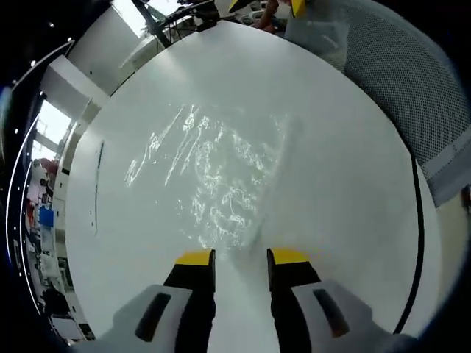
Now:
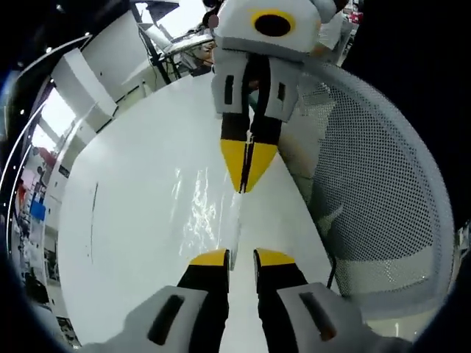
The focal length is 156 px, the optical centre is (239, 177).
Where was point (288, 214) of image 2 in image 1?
[346, 92]
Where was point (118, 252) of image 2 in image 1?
[129, 198]
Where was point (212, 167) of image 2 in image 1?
[251, 68]
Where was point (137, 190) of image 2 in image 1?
[155, 116]
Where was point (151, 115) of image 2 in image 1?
[160, 64]
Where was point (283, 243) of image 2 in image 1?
[356, 116]
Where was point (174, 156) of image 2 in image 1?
[200, 74]
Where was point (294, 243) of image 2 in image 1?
[365, 116]
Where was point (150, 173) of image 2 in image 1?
[172, 96]
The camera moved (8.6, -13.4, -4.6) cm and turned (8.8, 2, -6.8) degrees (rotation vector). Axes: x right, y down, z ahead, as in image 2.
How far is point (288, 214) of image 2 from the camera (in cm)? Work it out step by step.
In image 1: (346, 92)
Lens distortion: too large to triangulate
Depth ≈ 22.7 cm
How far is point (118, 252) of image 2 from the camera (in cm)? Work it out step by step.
In image 1: (129, 198)
Lens distortion: too large to triangulate
Depth ≈ 25.3 cm
